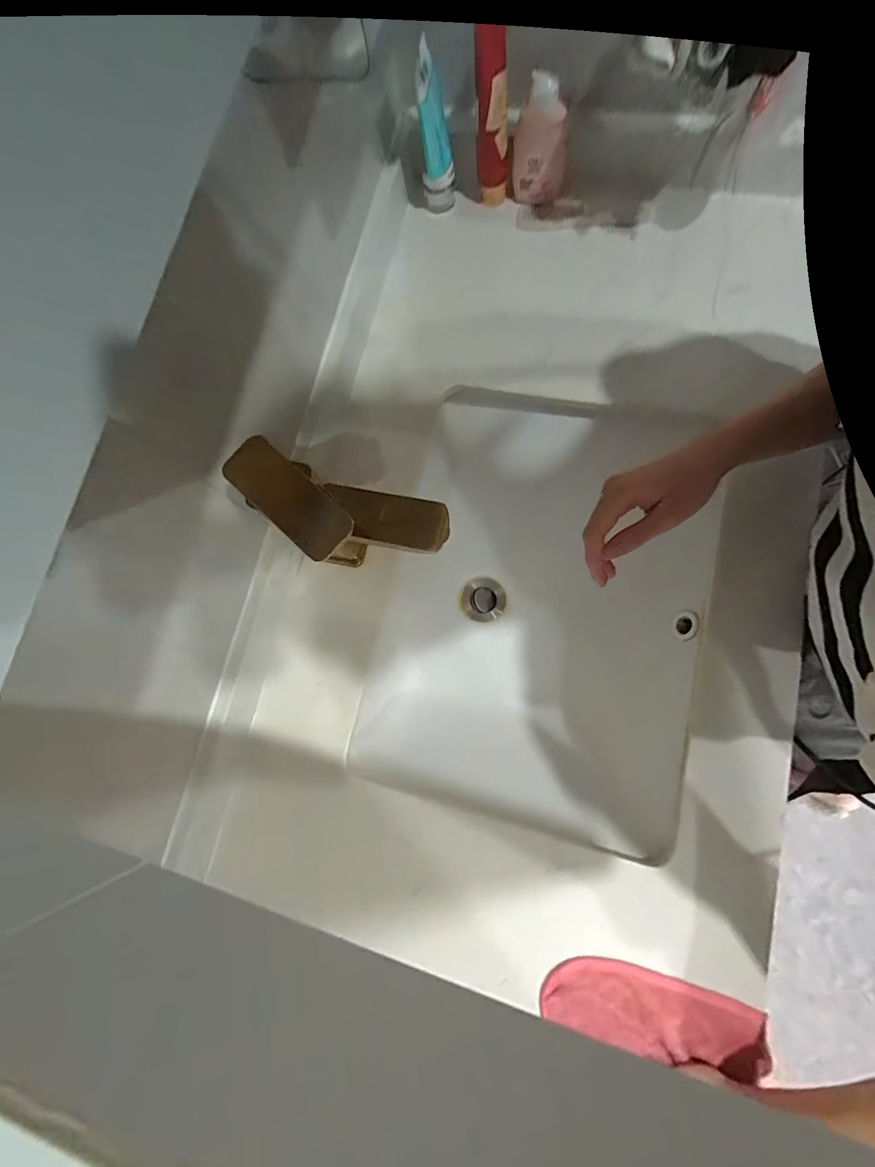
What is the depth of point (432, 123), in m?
0.48
